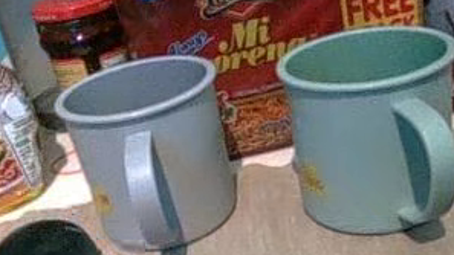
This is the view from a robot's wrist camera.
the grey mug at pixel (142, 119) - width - 7.2 centimeters.
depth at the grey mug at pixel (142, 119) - 28.4 centimeters.
